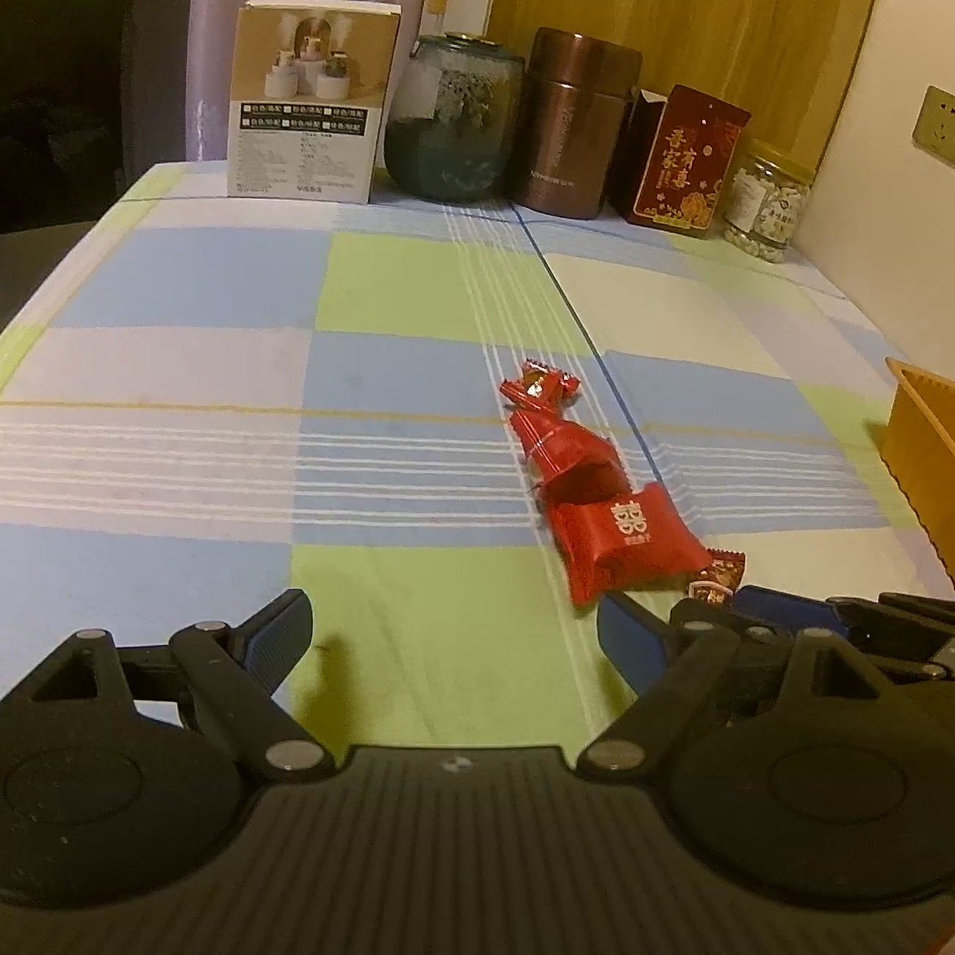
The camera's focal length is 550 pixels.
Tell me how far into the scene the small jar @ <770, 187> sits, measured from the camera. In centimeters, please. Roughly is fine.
approximately 51 centimeters
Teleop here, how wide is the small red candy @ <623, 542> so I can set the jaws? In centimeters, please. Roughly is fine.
approximately 4 centimeters
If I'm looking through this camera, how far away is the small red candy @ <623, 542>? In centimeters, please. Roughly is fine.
approximately 20 centimeters
